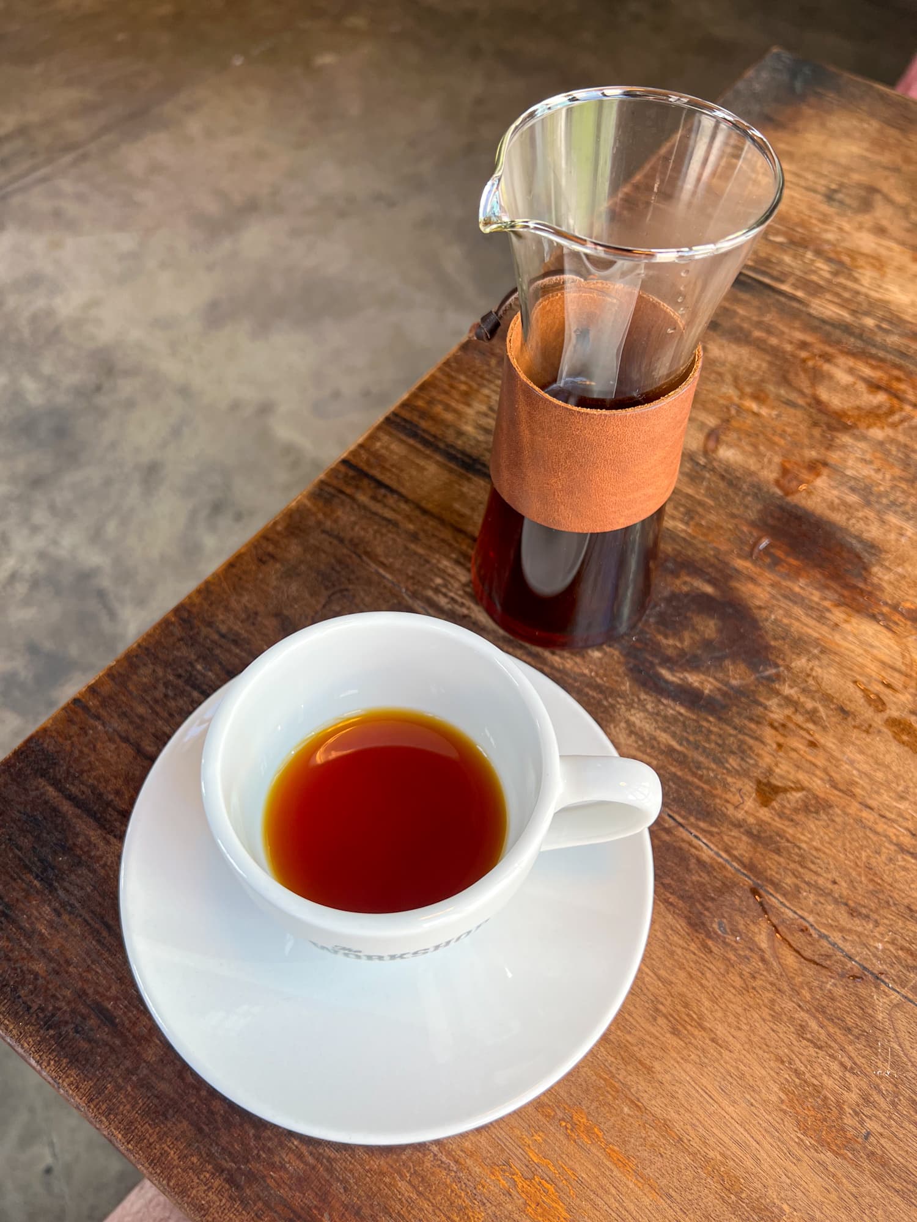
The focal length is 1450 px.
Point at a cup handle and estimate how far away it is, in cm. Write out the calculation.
Location: (603, 800)
Edge pixels: (541, 842), (658, 777)
Span in pixels = sqrt((658 - 541)^2 + (842 - 777)^2) = 134 px
Actual span ≈ 3.6 cm
Depth = focal length * actual span / span in pixels = 1450 * 3.6 / 134 = 39.0 cm
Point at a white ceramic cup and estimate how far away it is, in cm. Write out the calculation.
Location: (431, 688)
Edge pixels: (208, 735), (659, 801)
Span in pixels = sqrt((659 - 208)^2 + (801 - 735)^2) = 456 px
Actual span ≈ 12.6 cm
Depth = focal length * actual span / span in pixels = 1450 * 12.6 / 456 = 40.1 cm
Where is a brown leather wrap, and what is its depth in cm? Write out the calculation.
Location: (583, 445)
Edge pixels: (497, 408), (673, 484)
Span in pixels = sqrt((673 - 497)^2 + (484 - 408)^2) = 192 px
Actual span ≈ 5.6 cm
Depth = focal length * actual span / span in pixels = 1450 * 5.6 / 192 = 42.3 cm
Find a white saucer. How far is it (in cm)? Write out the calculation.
Location: (376, 1010)
Edge pixels: (127, 955), (626, 988)
Span in pixels = sqrt((626 - 127)^2 + (988 - 955)^2) = 500 px
Actual span ≈ 13.7 cm
Depth = focal length * actual span / span in pixels = 1450 * 13.7 / 500 = 39.7 cm
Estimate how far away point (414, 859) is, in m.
0.41
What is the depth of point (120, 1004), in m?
0.41
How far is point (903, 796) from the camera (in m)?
0.46
